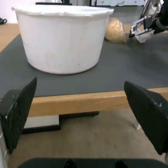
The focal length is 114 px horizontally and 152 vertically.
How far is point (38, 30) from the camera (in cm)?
19.2
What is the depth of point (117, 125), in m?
1.236
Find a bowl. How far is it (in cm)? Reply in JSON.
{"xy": [62, 37], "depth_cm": 19.3}
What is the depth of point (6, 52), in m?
0.322
